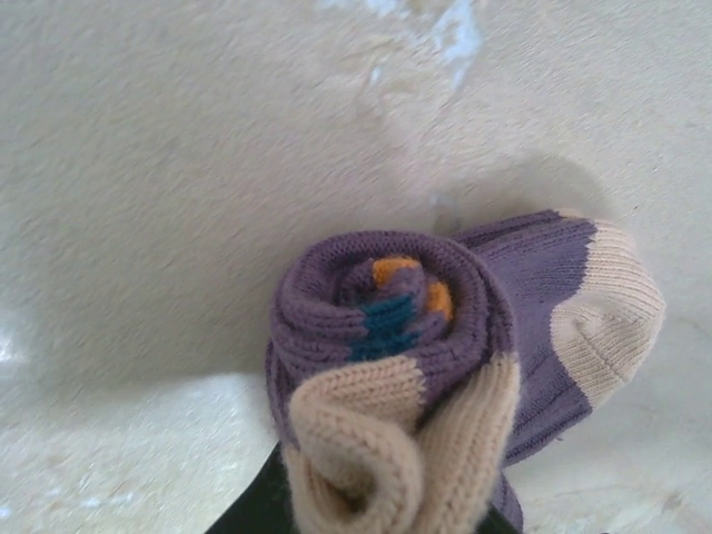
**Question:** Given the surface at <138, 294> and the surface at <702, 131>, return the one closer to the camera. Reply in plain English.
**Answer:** The surface at <138, 294> is nearer.

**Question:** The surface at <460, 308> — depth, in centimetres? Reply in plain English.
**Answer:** The depth is 7.8 centimetres.

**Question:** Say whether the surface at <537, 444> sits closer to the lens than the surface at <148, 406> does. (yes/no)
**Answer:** No.

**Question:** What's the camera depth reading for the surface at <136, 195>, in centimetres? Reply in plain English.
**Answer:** The camera is 8.1 centimetres from the surface at <136, 195>.

